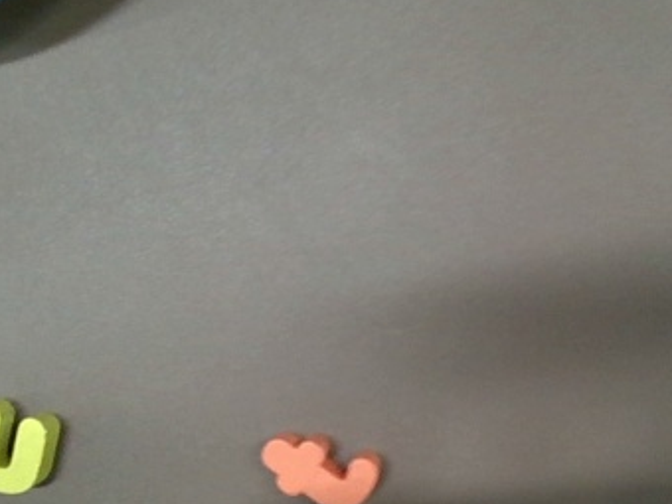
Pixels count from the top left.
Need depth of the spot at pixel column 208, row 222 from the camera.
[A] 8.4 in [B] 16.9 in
[A]
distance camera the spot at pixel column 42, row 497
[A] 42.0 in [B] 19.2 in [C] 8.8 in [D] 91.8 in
[C]
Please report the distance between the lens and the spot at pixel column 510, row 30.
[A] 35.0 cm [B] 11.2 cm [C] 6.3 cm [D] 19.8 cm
[D]
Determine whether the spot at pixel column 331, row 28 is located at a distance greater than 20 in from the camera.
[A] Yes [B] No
[B]
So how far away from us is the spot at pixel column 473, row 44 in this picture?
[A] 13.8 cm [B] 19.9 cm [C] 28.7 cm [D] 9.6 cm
[B]
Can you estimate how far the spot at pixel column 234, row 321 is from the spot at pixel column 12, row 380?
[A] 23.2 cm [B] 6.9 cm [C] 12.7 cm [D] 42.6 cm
[B]
